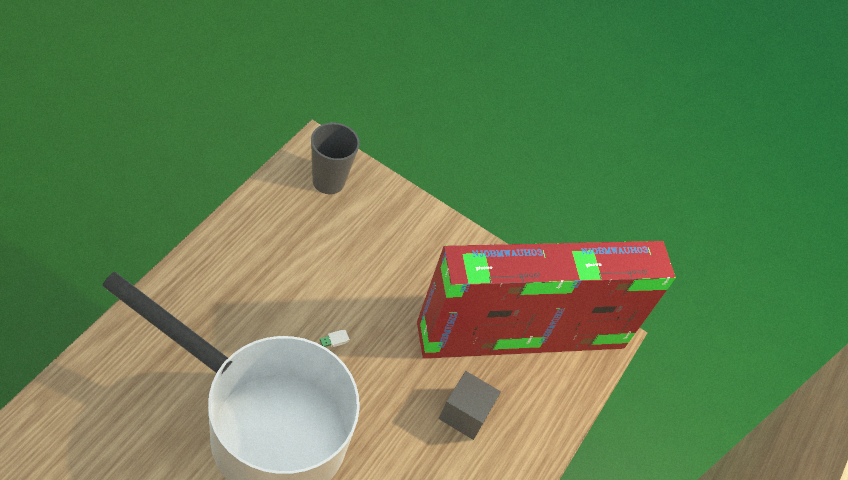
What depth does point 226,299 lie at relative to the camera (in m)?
1.278

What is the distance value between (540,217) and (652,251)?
1028 millimetres

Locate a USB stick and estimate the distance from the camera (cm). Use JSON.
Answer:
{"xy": [335, 339], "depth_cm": 126.5}

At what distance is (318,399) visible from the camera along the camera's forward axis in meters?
1.217

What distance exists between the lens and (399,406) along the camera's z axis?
4.054ft

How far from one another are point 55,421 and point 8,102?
123.0 centimetres

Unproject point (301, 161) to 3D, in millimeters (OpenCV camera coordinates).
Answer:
(-179, -115, 1430)

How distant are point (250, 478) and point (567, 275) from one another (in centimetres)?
43.5

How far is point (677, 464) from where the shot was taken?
1.945 metres

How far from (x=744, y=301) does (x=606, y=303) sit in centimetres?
110.1

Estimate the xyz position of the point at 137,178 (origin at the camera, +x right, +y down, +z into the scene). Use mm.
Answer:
(-615, -132, 2099)

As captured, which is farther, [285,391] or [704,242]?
[704,242]

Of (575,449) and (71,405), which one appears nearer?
(71,405)

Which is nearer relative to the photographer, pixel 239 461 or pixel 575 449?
pixel 239 461

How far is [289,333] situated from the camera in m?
1.266

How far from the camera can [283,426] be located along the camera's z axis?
1.188 metres

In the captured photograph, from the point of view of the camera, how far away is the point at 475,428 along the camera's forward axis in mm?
1204

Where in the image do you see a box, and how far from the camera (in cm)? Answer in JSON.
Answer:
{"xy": [541, 297], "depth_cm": 118.9}

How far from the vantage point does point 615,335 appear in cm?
130.7
